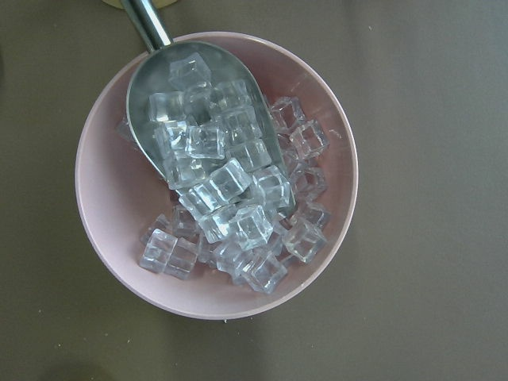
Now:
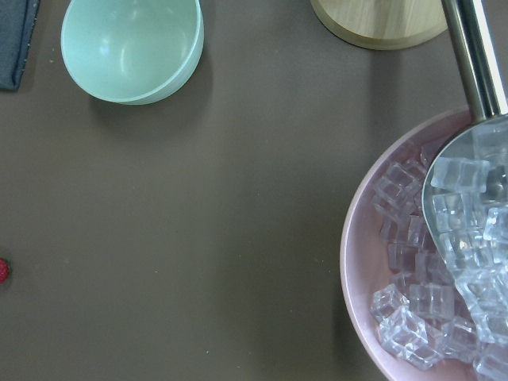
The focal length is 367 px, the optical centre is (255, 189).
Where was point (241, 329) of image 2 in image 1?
[65, 285]
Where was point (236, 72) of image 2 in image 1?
[22, 49]
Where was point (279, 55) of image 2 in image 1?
[58, 28]
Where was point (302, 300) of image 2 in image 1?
hidden
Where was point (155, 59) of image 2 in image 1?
out of view
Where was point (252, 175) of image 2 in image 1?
[51, 143]
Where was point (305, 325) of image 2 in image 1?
hidden
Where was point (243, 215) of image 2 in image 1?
[50, 182]
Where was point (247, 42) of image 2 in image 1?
[27, 19]
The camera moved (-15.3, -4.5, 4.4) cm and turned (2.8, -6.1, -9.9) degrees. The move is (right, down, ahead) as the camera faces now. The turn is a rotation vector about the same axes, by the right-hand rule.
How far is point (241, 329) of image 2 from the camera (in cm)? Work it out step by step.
Same point in image 1: (65, 285)
Lens distortion: small
Corrected for the turn = (65, 285) rotated by (-2.8, 6.1, 9.9) degrees = (96, 269)
Parallax in x = 96 - 241 = -145 px
Pixels from centre = 96 - 255 = -159 px
Depth = (focal length × move right - pixels from centre × move ahead) / parallax = (367 × (-15.3) - (-159) × 4.4) / (-145) = (-5615.1 - (-699.6)) / (-145) = -4915.5 / (-145) = 33.9 cm
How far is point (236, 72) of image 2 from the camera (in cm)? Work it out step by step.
Same point in image 1: (22, 49)
Lens distortion: small
Corrected for the turn = (22, 49) rotated by (-2.8, 6.1, 9.9) degrees = (100, 44)
Parallax in x = 100 - 236 = -136 px
Pixels from centre = 100 - 255 = -155 px
Depth = (focal length × move right - pixels from centre × move ahead) / parallax = (367 × (-15.3) - (-155) × 4.4) / (-136) = (-5615.1 - (-682)) / (-136) = -4933.1 / (-136) = 36.3 cm
